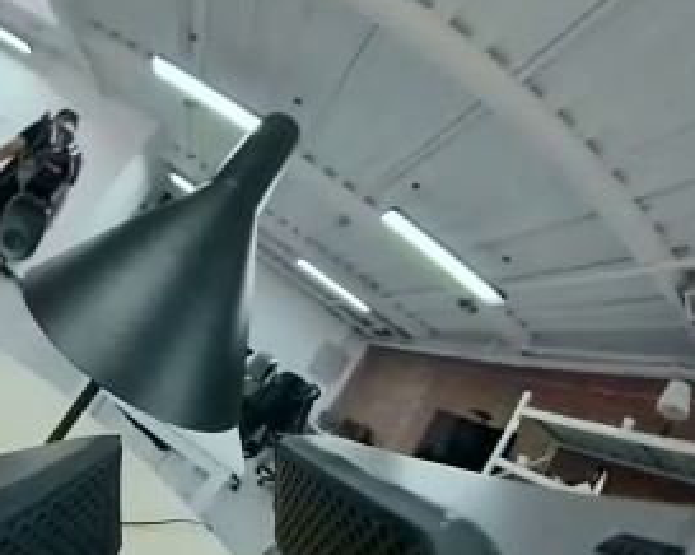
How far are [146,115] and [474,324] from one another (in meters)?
4.573

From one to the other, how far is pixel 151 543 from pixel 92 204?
403.4 centimetres

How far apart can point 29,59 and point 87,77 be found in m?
0.861

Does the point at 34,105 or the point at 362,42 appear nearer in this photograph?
the point at 362,42

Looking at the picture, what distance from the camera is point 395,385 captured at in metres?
5.425

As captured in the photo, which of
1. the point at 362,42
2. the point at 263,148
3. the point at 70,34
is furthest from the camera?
the point at 70,34

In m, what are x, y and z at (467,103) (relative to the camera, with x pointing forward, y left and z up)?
(2.236, -0.741, 0.988)

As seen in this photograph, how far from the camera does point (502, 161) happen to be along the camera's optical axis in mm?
2516

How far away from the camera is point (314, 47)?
2343 millimetres

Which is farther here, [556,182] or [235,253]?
[556,182]

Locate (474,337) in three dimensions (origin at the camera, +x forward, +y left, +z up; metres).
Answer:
(4.998, -1.583, -0.730)

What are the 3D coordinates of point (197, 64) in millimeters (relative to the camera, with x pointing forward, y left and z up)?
(2904, 1198, 1882)

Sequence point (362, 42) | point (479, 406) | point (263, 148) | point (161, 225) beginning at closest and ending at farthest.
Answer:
point (161, 225) < point (263, 148) < point (362, 42) < point (479, 406)

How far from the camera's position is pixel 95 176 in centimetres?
347.1

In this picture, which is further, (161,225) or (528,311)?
(528,311)

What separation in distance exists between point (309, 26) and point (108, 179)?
109.18 inches

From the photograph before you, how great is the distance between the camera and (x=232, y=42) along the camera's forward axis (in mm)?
2574

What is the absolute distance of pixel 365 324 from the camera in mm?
5040

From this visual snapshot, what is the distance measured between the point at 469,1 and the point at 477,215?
174.9 centimetres

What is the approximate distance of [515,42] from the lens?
1.744 meters

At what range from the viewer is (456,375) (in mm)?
4974

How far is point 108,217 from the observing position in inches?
145.36

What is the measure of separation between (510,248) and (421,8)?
2091mm
